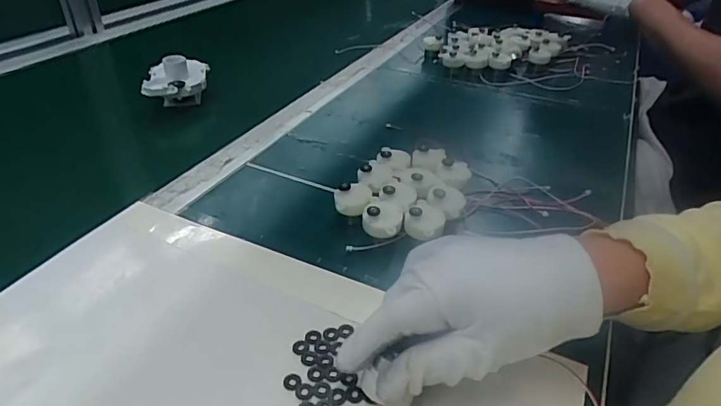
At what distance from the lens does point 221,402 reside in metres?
0.278

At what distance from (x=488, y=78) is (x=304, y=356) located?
1.687 feet

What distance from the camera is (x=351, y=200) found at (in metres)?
0.402

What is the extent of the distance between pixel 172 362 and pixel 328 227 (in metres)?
0.161

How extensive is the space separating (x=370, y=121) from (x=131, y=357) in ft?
1.200

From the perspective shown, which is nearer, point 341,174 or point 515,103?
point 341,174

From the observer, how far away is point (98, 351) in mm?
302

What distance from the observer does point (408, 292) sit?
267 millimetres

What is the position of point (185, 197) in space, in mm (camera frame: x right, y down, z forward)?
(-159, -5, 437)

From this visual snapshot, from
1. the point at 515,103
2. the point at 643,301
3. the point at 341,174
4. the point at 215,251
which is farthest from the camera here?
the point at 515,103

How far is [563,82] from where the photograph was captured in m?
0.676

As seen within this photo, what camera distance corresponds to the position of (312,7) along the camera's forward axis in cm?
147.6

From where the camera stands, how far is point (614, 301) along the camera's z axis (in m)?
0.283

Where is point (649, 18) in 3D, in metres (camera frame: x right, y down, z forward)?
(0.484, -0.309, 0.807)

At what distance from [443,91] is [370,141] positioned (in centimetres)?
17.9

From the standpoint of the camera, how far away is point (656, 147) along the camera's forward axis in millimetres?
851

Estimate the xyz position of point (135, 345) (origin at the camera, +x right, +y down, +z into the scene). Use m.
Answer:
(-0.143, 0.091, 0.306)

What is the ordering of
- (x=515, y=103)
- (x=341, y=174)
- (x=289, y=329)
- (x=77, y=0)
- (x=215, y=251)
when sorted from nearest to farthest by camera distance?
(x=289, y=329) < (x=215, y=251) < (x=341, y=174) < (x=515, y=103) < (x=77, y=0)

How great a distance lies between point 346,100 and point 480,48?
24.8cm

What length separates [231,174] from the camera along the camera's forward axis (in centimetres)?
47.3

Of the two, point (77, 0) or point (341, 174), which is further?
point (77, 0)

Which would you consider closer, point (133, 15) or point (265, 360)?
point (265, 360)

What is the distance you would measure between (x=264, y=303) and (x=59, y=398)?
13.0 centimetres
